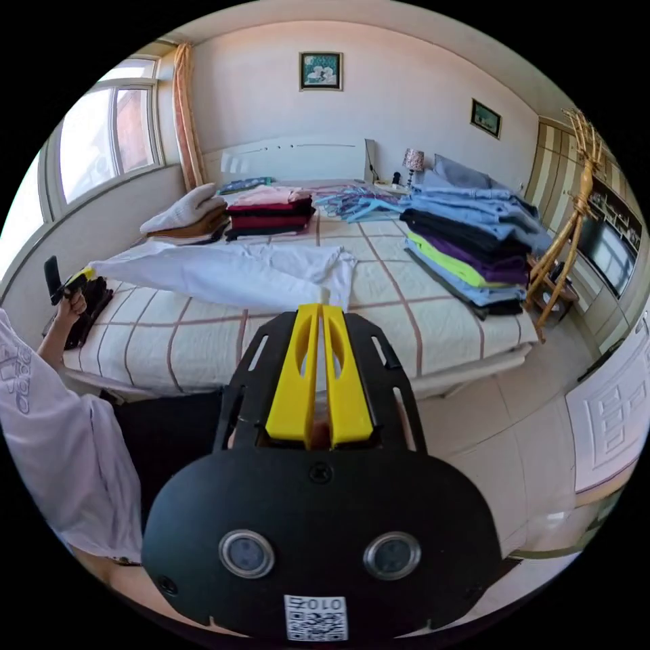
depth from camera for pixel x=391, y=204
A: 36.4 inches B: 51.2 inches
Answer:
A
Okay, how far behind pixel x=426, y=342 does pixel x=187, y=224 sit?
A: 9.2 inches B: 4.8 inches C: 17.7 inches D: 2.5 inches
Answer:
A
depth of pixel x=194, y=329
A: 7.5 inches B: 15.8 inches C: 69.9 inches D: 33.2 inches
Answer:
B
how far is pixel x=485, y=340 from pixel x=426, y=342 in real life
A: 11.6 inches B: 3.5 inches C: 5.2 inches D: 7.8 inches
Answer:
D
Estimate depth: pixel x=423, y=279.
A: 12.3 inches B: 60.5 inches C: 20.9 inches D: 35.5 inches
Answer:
C
